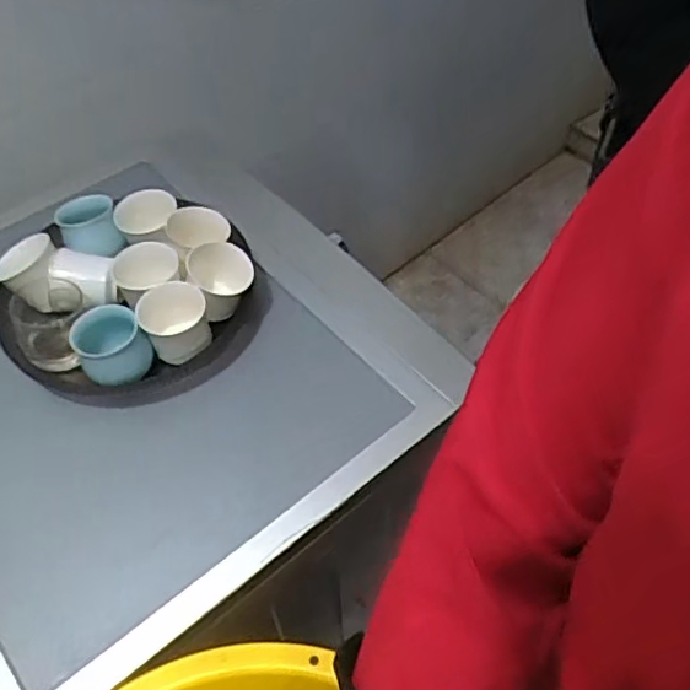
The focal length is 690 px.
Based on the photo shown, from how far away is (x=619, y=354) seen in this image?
0.234 meters

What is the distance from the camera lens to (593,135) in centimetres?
239.3

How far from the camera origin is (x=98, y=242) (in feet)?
2.498

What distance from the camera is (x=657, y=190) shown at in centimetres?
22.5

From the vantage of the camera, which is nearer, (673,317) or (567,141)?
(673,317)

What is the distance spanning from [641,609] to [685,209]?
0.136m

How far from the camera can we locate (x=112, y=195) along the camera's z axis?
0.830 m

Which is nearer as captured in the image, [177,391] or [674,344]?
[674,344]

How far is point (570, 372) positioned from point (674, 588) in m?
0.080

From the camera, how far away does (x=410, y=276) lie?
2110 millimetres

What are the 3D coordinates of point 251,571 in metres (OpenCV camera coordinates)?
(-0.082, 0.197, 0.599)

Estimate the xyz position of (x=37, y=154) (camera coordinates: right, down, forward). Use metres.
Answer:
(-0.476, -0.295, 1.063)

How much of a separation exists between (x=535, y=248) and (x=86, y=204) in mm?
1567

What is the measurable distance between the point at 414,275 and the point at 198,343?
146.9 centimetres

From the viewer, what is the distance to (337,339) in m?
0.746

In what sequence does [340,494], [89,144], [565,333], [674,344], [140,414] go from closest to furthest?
[674,344]
[565,333]
[340,494]
[140,414]
[89,144]

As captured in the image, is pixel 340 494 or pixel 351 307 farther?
pixel 351 307

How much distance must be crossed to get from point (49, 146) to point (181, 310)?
487 millimetres

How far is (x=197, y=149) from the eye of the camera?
1164mm

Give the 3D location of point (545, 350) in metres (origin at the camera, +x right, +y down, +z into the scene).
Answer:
(0.079, 0.002, 0.270)

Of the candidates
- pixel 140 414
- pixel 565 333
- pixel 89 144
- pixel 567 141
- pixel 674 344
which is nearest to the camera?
pixel 674 344

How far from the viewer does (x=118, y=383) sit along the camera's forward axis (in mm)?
702

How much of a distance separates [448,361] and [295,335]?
168mm
